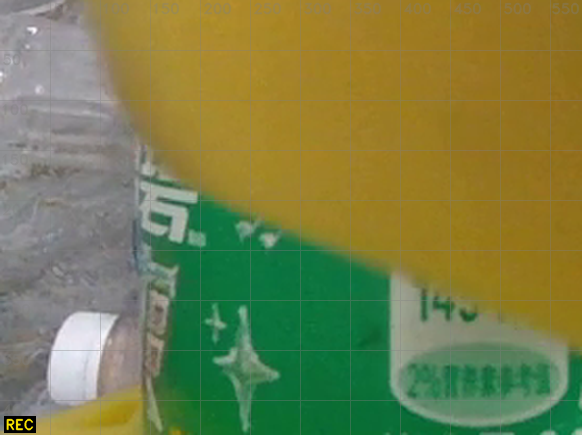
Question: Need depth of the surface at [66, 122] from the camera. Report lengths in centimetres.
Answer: Approximately 33.1 cm

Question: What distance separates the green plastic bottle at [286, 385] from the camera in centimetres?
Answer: Approximately 6.1 cm

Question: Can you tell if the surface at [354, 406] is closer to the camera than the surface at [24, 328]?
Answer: Yes

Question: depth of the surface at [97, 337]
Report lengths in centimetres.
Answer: Approximately 28.2 cm

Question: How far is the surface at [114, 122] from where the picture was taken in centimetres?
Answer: Approximately 33.2 cm

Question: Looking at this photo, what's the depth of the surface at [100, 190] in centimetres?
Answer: Approximately 36.7 cm

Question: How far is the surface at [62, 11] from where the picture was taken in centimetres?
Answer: Approximately 43.2 cm

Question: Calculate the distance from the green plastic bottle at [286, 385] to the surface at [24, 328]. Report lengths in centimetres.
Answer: Approximately 28.6 cm

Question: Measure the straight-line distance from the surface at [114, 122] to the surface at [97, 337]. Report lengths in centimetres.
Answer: Approximately 8.9 cm

